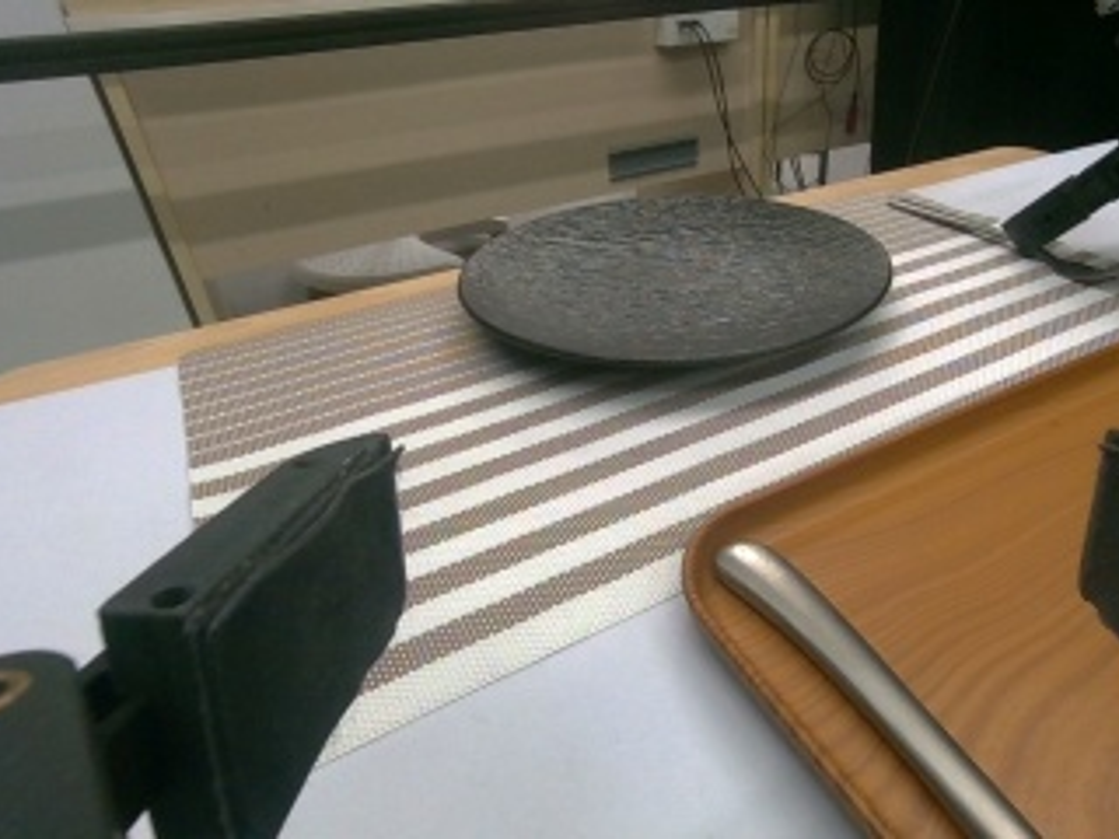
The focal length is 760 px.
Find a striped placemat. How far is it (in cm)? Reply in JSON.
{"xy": [571, 463], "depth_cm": 27.0}
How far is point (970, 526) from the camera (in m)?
0.230
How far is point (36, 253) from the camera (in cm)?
108.5
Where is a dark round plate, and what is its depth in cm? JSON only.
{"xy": [690, 281], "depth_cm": 38.5}
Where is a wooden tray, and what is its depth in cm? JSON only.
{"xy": [931, 529], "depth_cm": 23.0}
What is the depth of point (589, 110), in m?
1.453
